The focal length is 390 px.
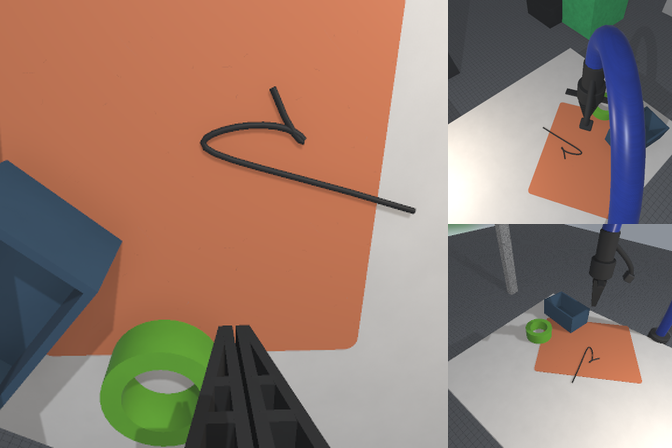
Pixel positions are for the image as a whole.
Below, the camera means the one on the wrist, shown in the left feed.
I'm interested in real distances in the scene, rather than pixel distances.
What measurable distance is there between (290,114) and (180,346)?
0.222 m

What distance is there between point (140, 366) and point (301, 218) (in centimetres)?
19.5

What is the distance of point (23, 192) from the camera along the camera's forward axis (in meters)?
0.298

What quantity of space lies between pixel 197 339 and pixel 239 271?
0.078 m

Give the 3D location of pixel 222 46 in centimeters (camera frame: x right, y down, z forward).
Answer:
(-0.1, -13.5, 29.5)

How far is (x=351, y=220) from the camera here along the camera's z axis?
35.3 cm

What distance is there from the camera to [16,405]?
0.419m

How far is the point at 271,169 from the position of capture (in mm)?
327

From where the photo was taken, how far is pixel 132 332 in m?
0.379

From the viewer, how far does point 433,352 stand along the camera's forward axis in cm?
41.4

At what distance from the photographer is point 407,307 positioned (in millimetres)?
392

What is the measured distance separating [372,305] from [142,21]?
32.6 cm

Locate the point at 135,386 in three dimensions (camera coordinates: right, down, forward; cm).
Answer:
(-9.2, 17.0, 40.3)

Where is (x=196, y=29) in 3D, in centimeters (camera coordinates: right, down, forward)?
(-2.1, -14.5, 29.0)

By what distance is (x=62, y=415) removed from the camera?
1.402ft

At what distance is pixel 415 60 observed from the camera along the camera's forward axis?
30.7cm
